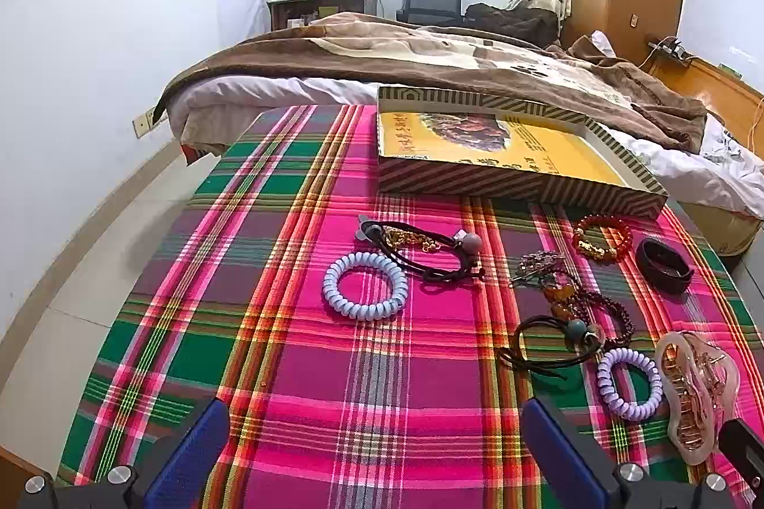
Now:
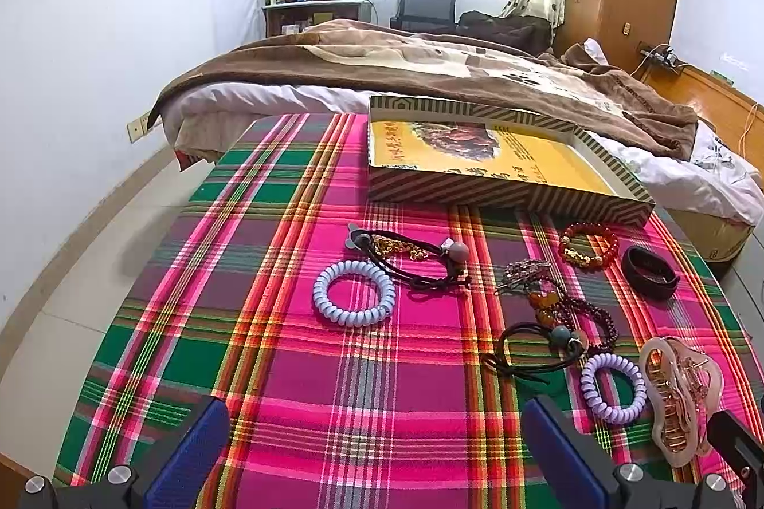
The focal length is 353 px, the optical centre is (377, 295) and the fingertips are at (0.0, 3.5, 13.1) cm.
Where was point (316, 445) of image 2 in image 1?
[326, 443]
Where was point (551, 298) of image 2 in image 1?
[566, 290]
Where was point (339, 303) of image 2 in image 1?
[349, 296]
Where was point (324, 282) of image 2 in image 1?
[334, 275]
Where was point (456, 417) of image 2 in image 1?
[471, 413]
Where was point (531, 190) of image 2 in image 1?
[543, 181]
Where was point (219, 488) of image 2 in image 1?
[226, 488]
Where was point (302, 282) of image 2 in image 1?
[311, 274]
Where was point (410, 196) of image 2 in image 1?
[421, 187]
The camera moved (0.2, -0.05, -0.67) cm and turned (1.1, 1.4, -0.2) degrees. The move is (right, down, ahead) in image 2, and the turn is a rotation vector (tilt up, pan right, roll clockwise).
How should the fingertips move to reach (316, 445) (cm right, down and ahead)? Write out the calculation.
Same point in image 1: (326, 443)
Lens distortion: small
Corrected for the turn = (326, 443) rotated by (-1.1, -1.4, 0.2) degrees = (316, 451)
Parallax in y = 451 - 445 = 6 px, too small to triangulate
Depth by eye: about 16.3 cm
Right of the camera: about -3.1 cm
Down from the camera: about 7.5 cm
From the fingertips = (right, down, depth) - fingertips = (-3.1, 7.5, 16.3) - (0.0, 3.5, 13.1) = (-3.1, 4.0, 3.2) cm
If I closed now, would that point be between the fingertips? no
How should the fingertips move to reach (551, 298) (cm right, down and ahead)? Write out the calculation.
Same point in image 1: (566, 290)
Lens distortion: too large to triangulate
Depth by eye: about 22.3 cm
Right of the camera: about 12.0 cm
Down from the camera: about 0.2 cm
From the fingertips = (right, down, depth) - fingertips = (12.0, 0.2, 22.3) - (0.0, 3.5, 13.1) = (12.0, -3.3, 9.2) cm
If I closed now, would that point be between the fingertips? no
